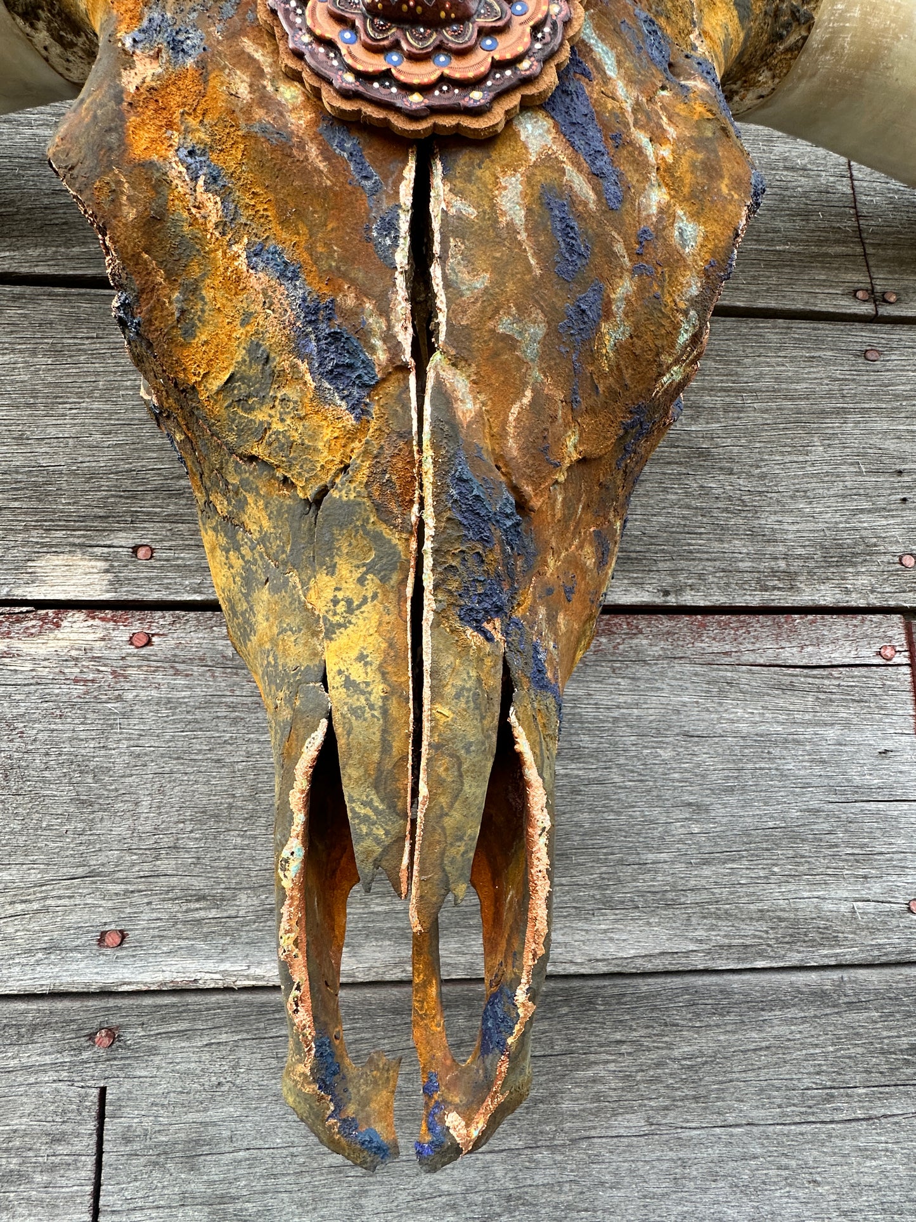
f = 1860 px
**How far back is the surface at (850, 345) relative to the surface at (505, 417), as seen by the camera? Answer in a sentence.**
How much farther the surface at (850, 345) is than the surface at (505, 417) from the camera: 27.7 centimetres.

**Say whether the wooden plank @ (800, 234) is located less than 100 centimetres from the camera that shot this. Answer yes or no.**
Yes

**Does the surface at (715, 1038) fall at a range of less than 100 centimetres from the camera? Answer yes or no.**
Yes

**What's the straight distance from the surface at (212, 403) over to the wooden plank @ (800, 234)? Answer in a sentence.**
The vector from the surface at (212, 403) to the wooden plank @ (800, 234) has a length of 34.9 centimetres.

